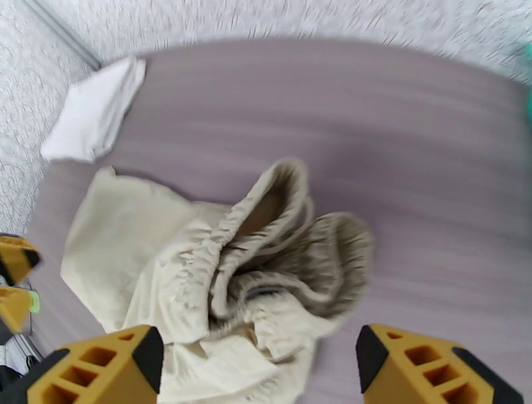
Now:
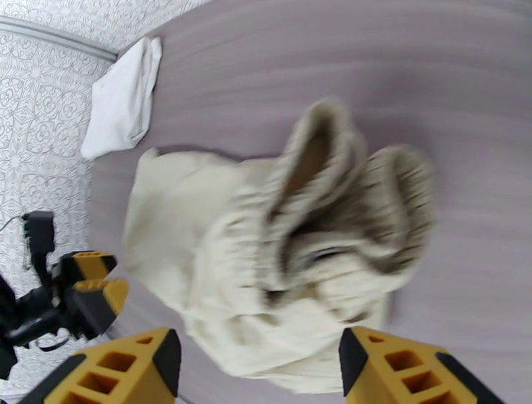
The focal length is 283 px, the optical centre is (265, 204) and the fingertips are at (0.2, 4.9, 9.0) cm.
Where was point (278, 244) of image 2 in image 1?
[228, 275]
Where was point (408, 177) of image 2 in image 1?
[350, 242]
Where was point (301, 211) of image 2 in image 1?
[252, 251]
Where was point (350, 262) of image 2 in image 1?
[290, 302]
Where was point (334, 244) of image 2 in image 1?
[280, 281]
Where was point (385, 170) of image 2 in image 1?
[331, 230]
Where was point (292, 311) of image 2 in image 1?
[223, 347]
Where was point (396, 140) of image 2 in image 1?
[343, 208]
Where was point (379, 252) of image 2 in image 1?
[318, 296]
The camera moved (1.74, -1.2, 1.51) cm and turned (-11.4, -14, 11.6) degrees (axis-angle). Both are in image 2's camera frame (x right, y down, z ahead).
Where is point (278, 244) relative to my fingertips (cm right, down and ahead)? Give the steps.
In image 1: (228, 275)
Lens distortion: small
Corrected for the turn = (228, 275) rotated by (11.4, 14, -11.6) degrees = (306, 216)
Parallax in x = 306 - 278 = 28 px
Pixels from centre = 306 - 265 = 41 px
Depth = (focal length * move right - pixels from centre * move ahead) / parallax = (283 * 1.74 - 41 * 1.51) / 28 = (492.42 - 61.91) / 28 = 430.51 / 28 = 15.4 cm
Right of the camera = (x - centre x) * depth / focal length = (278 - 265) * 15.4 / 283 = 0.7 cm
Down from the camera = (y - centre y) * depth / focal length = (244 - 204) * 15.4 / 283 = 2.2 cm
Offset = (right, down, depth) - fingertips = (0.7, 2.2, 15.4) - (0.2, 4.9, 9.0) = (0.5, -2.7, 6.4) cm
Would the fingertips close on that exact spot? no
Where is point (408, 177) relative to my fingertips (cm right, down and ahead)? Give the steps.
In image 1: (350, 242)
Lens distortion: too large to triangulate
Depth by eye: about 18.6 cm
Right of the camera: about 10.5 cm
Down from the camera: about -2.0 cm
Offset = (right, down, depth) - fingertips = (10.5, -2.0, 18.6) - (0.2, 4.9, 9.0) = (10.3, -6.9, 9.6) cm
Would the fingertips close on that exact spot? no
